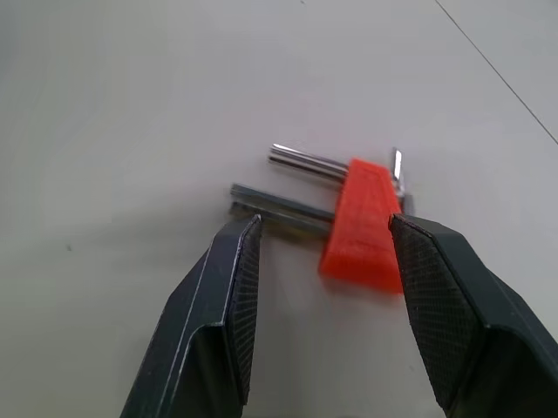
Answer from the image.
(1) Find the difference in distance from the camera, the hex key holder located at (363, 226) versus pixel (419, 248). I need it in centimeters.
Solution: 3.1
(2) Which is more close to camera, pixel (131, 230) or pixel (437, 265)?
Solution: pixel (437, 265)
